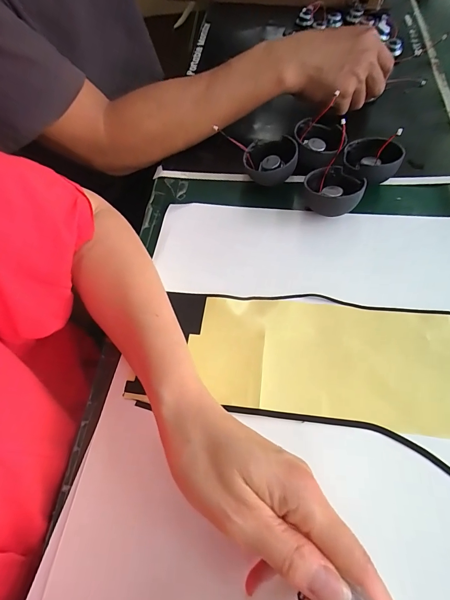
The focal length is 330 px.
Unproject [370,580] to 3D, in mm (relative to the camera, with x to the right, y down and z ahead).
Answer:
(71, 136, 160)

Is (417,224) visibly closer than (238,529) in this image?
No

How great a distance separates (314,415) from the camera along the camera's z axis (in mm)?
261

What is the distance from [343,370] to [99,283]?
8.65 inches

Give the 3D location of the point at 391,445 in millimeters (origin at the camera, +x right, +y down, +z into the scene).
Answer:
(234, 205, 463)

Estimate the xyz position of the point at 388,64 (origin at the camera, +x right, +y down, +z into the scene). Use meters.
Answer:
(0.213, -0.307, 0.430)

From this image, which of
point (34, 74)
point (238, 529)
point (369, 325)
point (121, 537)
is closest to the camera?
point (238, 529)

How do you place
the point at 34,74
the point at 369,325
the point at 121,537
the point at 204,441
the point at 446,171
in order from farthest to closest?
the point at 446,171
the point at 34,74
the point at 369,325
the point at 121,537
the point at 204,441

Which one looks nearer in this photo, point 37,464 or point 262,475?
point 262,475

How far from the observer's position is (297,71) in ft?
1.28

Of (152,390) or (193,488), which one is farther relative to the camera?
(152,390)

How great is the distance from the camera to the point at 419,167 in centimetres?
40.1

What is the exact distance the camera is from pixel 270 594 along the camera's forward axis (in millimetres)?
207

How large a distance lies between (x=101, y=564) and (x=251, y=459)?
0.15 m

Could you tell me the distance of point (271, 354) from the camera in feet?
0.94

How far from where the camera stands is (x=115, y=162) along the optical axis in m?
0.41

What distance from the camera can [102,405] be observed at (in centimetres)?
27.9

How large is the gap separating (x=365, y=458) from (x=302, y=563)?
36.6 cm

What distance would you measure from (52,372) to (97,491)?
11.2 cm

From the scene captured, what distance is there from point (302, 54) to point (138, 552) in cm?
51.3

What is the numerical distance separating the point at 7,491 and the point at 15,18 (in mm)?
433

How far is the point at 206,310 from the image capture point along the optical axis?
12.60 inches

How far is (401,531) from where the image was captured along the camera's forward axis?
0.43 meters
